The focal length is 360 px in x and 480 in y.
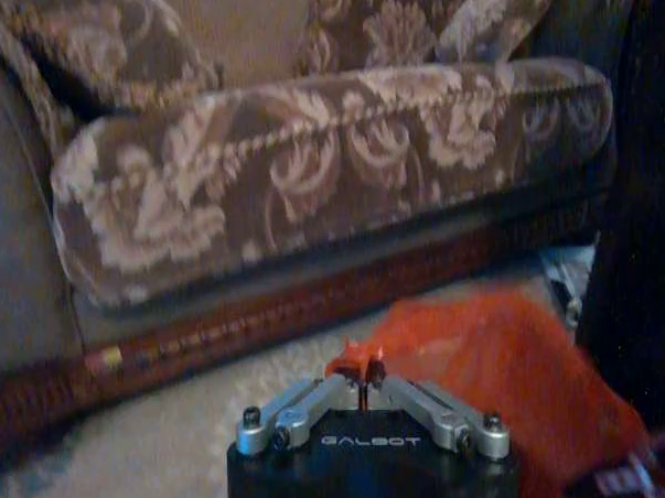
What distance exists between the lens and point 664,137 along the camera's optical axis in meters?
0.517

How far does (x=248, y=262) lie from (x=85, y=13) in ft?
1.343

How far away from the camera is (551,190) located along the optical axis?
3.410ft

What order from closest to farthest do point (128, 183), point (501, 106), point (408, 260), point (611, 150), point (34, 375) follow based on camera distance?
1. point (128, 183)
2. point (34, 375)
3. point (501, 106)
4. point (408, 260)
5. point (611, 150)

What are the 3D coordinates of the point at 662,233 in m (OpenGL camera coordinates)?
(0.504, 0.018, -0.533)

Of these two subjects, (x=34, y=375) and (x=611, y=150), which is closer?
(x=34, y=375)

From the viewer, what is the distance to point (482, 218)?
3.183 ft

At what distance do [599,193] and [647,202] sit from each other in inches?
27.16

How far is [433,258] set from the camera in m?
0.929

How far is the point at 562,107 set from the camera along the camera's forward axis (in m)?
0.876

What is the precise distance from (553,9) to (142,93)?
1160mm

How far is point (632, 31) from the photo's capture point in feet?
3.118

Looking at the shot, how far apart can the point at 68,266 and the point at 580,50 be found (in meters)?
1.321

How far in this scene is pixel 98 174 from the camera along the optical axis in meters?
0.545

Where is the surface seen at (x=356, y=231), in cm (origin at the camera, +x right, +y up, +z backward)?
(4.9, 2.5, -71.4)

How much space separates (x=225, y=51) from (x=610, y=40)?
48.29 inches

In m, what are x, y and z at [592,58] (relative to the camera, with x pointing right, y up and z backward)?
(0.755, 0.413, -1.017)

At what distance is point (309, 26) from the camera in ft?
4.142

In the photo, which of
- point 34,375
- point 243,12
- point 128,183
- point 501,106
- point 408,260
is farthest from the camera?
point 243,12

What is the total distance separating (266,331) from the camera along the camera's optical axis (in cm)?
79.0

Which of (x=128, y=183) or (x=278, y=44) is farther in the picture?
(x=278, y=44)

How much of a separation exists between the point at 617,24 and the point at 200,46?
1297 millimetres

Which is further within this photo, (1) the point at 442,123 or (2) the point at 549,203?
(2) the point at 549,203
